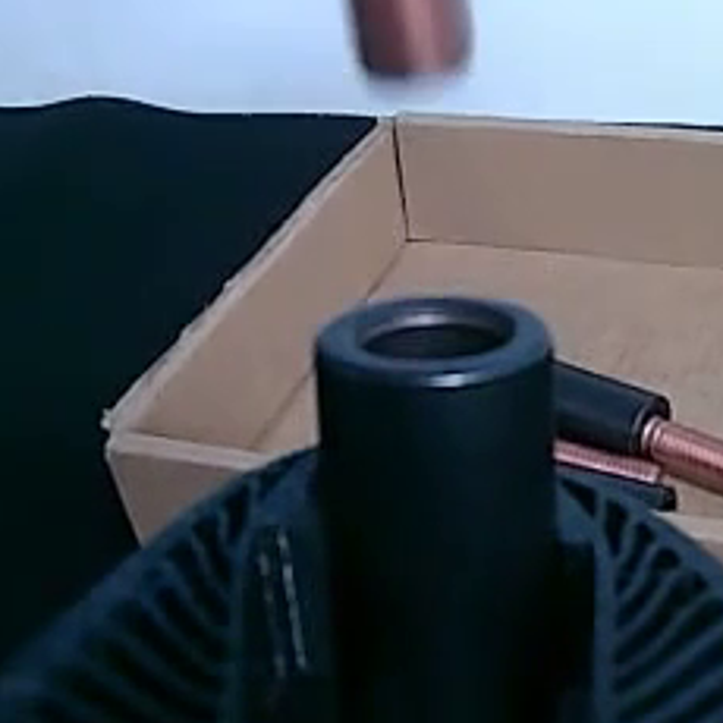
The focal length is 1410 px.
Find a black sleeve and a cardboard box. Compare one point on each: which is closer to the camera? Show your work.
Black sleeve: pixel (432, 466), depth ≈ 10.7 cm
Cardboard box: pixel (573, 227), depth ≈ 40.7 cm
Compare the depths: 10.7 < 40.7
Answer: black sleeve
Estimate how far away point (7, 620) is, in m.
0.310
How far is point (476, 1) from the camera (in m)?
0.476
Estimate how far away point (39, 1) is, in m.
0.522
